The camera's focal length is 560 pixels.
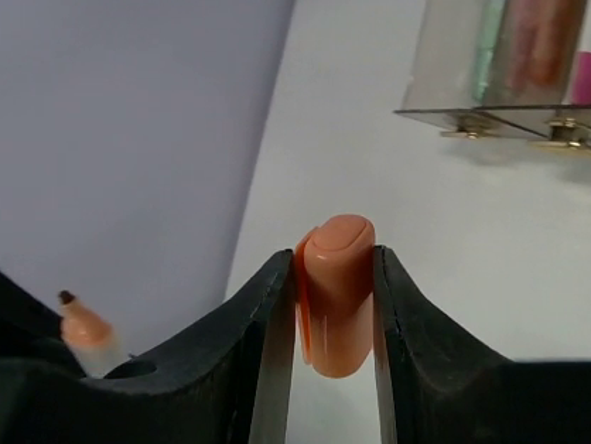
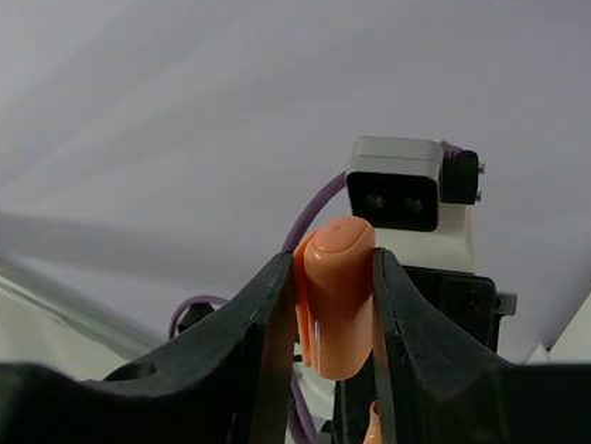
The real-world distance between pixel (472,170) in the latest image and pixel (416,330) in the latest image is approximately 17 cm.
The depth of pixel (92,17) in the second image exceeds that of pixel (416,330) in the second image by 62 cm.
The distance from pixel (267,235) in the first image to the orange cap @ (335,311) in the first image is 55 cm.
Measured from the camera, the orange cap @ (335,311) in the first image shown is 14 cm away.
